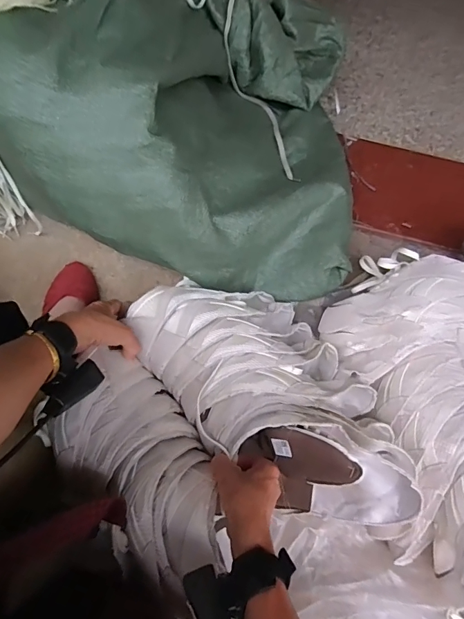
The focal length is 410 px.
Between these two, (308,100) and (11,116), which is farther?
(308,100)

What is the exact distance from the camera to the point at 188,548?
42.8 centimetres

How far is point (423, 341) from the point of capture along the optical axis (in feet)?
1.82

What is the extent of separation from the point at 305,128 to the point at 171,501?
675mm

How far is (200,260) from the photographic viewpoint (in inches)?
23.57

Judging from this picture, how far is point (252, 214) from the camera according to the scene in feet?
2.01

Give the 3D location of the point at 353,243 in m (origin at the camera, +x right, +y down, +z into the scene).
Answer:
(0.216, -0.115, 0.756)

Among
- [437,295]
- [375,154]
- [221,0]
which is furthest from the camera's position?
[375,154]

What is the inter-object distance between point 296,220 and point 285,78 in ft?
0.92

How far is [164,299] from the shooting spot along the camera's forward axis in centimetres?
55.4

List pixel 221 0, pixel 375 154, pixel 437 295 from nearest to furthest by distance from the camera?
pixel 437 295 → pixel 221 0 → pixel 375 154

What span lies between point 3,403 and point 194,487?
0.774ft

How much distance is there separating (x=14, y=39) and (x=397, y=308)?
576 mm

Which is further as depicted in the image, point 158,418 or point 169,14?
point 169,14

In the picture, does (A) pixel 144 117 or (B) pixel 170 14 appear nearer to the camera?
(A) pixel 144 117

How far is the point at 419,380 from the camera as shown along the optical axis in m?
0.53

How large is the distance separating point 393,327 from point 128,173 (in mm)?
401

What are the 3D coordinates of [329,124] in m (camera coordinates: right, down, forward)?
(0.188, -0.355, 0.836)

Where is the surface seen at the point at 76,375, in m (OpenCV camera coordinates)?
(-0.173, 0.076, 0.446)

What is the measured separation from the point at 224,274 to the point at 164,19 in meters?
0.37

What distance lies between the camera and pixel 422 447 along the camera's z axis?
515 millimetres

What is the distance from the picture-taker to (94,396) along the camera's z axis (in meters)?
0.50

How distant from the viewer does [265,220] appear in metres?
0.62
